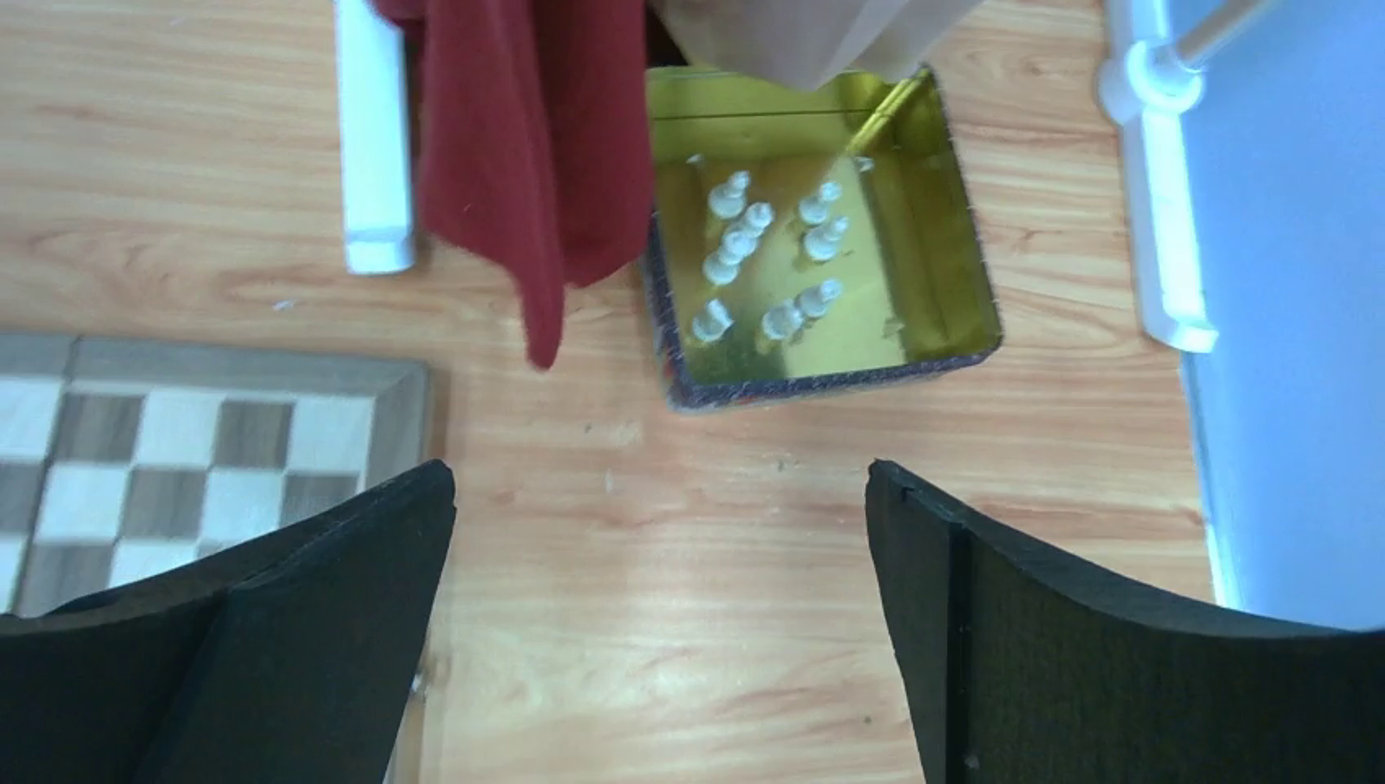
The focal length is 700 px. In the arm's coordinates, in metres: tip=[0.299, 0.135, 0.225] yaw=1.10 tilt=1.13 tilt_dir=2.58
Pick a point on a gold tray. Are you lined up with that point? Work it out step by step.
Gold tray: pixel (853, 134)
Where the gripper would land if lowered straight down: (598, 532)
Error right in the picture ~ 0.144 m
Error up in the picture ~ 0.237 m
Picture right, in the arm's axes = (cos(yaw), sin(yaw)) = (cos(1.10), sin(1.10)) = (0.454, 0.891)
Picture up, in the arm's axes = (-sin(yaw), cos(yaw)) = (-0.891, 0.454)
Move = error right * picture right + error up * picture up = 0.144 * (0.454, 0.891) + 0.237 * (-0.891, 0.454) = (-0.146, 0.236) m
Goal = tip + move = (0.299, 0.135) + (-0.146, 0.236) = (0.153, 0.371) m
Distance to move = sqrt((-0.146)**2 + 0.236**2) = 0.278 m
Lined up (within 0.02 m)? 0.278 >= 0.02, so no
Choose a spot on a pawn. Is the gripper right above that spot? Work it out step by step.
Pawn: pixel (823, 236)
Where the gripper would land if lowered straight down: (598, 532)
Error right in the picture ~ 0.122 m
Error up in the picture ~ 0.168 m
Picture right, in the arm's axes = (cos(yaw), sin(yaw)) = (cos(1.10), sin(1.10)) = (0.454, 0.891)
Picture up, in the arm's axes = (-sin(yaw), cos(yaw)) = (-0.891, 0.454)
Move = error right * picture right + error up * picture up = 0.122 * (0.454, 0.891) + 0.168 * (-0.891, 0.454) = (-0.094, 0.185) m
Goal = tip + move = (0.299, 0.135) + (-0.094, 0.185) = (0.205, 0.320) m
Distance to move = sqrt((-0.094)**2 + 0.185**2) = 0.208 m
Lined up (within 0.02 m)? 0.208 >= 0.02, so no
